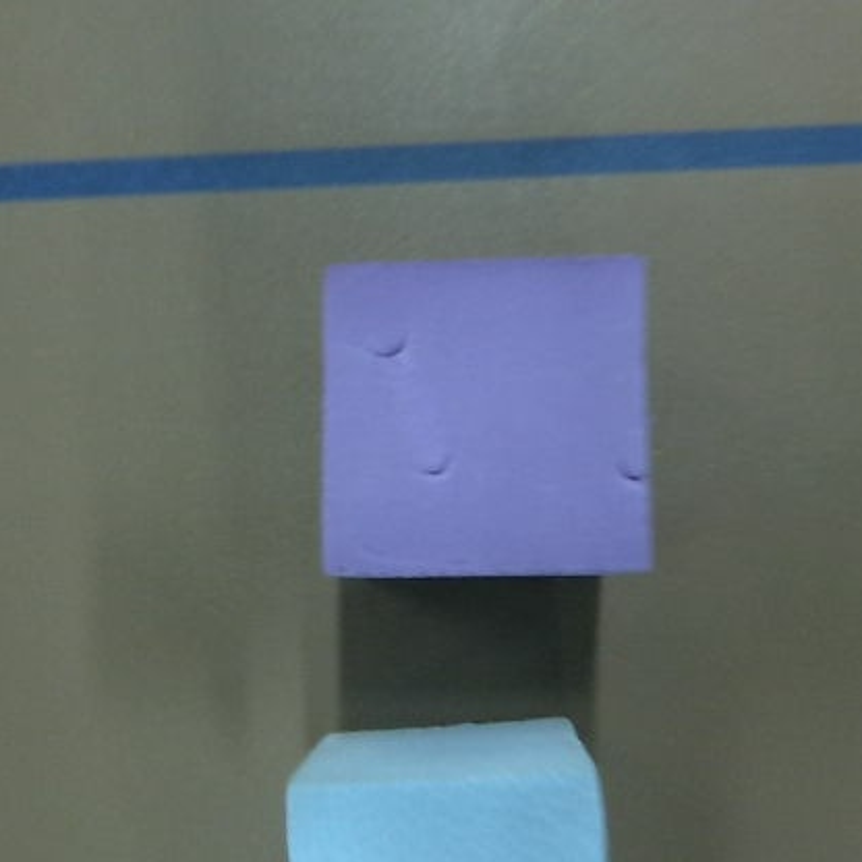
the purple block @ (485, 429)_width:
6.0 centimeters
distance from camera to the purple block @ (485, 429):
17.9 centimeters
